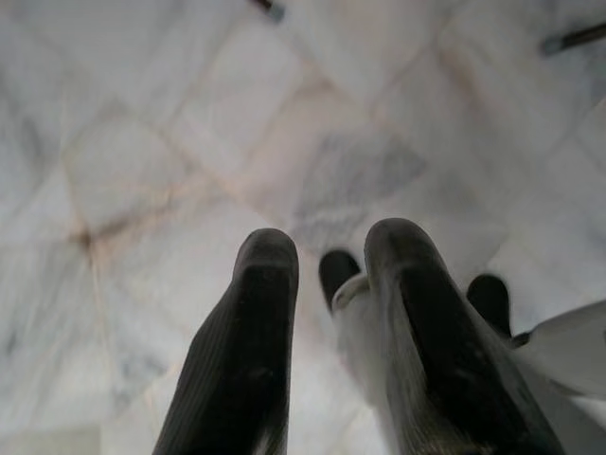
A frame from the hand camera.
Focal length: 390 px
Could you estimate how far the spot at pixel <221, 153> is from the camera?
about 65.7 cm
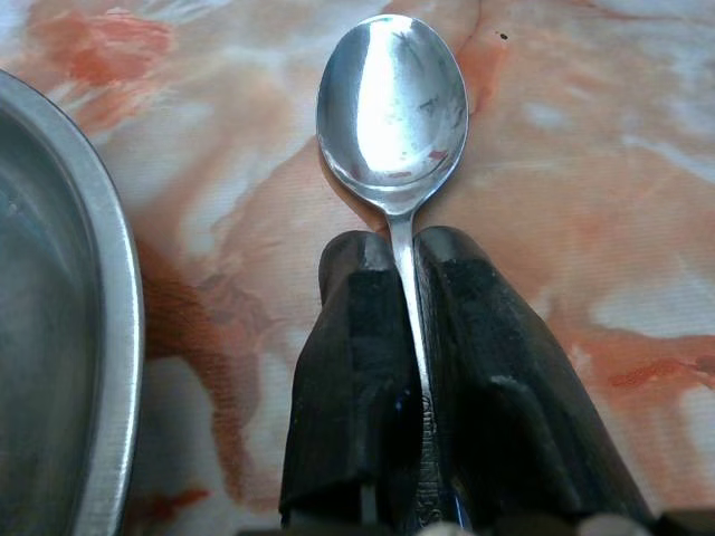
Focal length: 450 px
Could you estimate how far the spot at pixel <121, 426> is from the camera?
about 6.0 cm
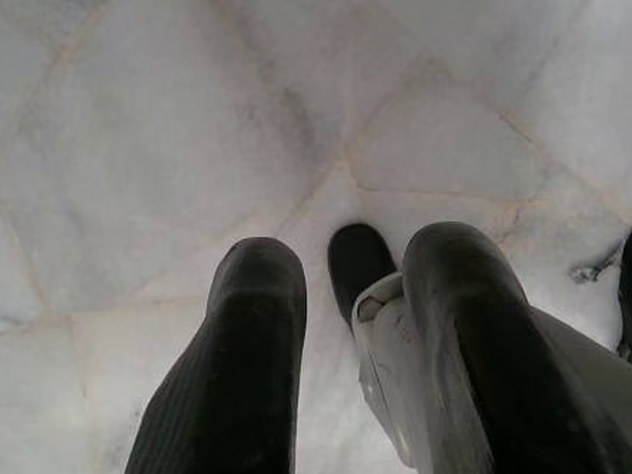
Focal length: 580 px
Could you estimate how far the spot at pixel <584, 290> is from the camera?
about 64.0 cm
